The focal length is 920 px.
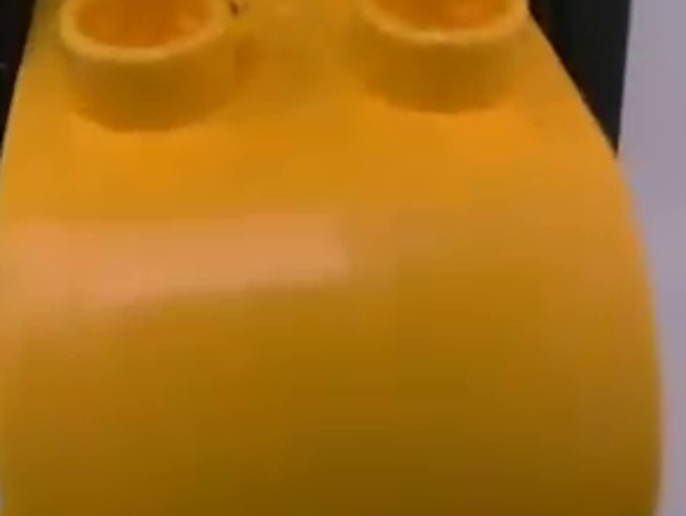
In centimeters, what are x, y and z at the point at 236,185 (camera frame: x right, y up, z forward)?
(-0.6, 0.4, 4.9)

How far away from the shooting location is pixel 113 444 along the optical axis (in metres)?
0.046

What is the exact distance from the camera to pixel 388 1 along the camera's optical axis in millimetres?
55

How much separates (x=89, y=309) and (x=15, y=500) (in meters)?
0.011

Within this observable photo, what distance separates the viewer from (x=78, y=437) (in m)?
0.046

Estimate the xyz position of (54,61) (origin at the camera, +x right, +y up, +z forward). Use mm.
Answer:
(-18, 12, 55)

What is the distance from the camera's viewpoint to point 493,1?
55mm

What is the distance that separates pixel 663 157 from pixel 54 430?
0.120 m

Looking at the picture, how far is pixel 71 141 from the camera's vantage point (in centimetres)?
5.0

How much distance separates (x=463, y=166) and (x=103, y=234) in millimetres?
20

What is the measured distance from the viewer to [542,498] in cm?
5.0

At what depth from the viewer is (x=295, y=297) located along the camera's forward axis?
46 millimetres

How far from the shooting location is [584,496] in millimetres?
51

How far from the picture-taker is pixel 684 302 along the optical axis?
0.422ft

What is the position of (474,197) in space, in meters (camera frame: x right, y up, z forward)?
(0.007, 0.003, 0.049)

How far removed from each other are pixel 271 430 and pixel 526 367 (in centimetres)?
1.3
